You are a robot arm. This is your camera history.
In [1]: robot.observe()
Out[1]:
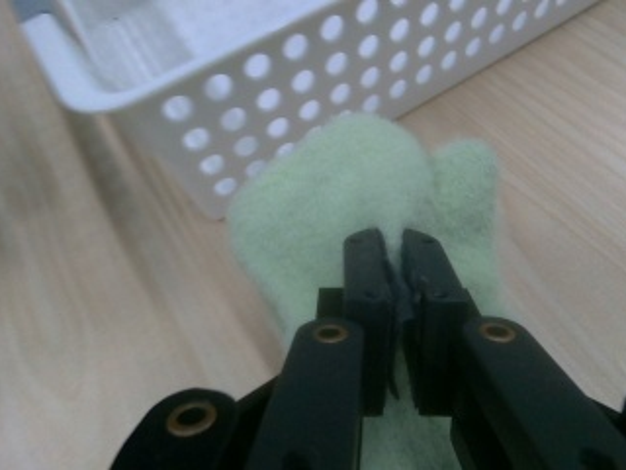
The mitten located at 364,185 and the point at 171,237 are 4.5 inches apart.
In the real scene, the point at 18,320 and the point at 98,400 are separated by 2.3 inches, point to point.
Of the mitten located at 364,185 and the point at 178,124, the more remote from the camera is the point at 178,124.
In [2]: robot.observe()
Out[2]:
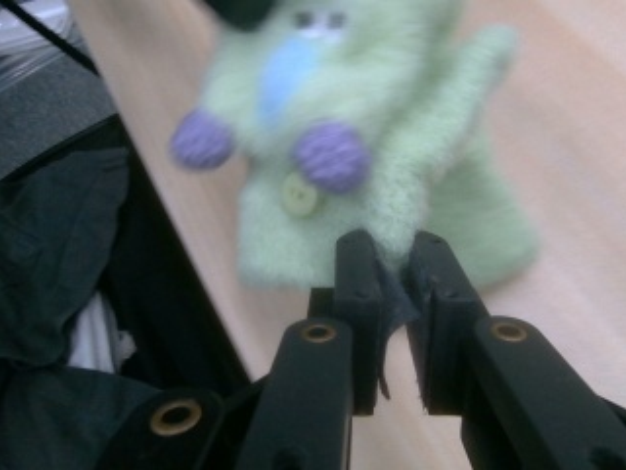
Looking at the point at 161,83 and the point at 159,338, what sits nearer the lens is the point at 161,83.
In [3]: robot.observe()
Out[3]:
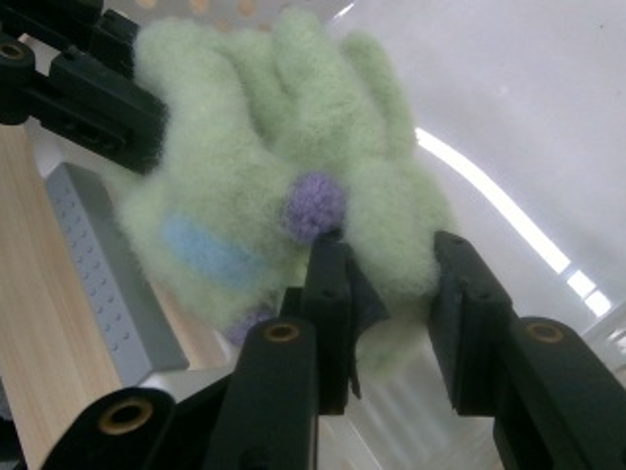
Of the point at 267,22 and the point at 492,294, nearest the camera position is the point at 492,294.
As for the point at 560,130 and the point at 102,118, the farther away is the point at 560,130.
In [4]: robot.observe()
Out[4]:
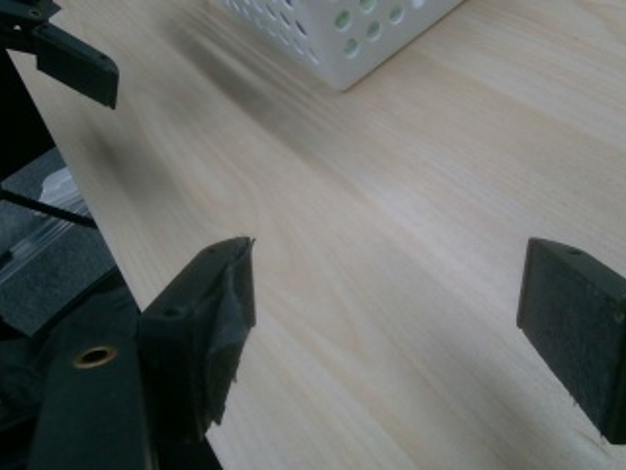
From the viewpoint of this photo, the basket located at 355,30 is 8.0 inches away.
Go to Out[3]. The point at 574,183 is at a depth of 6.1 inches.
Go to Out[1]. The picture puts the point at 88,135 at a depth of 9.7 inches.
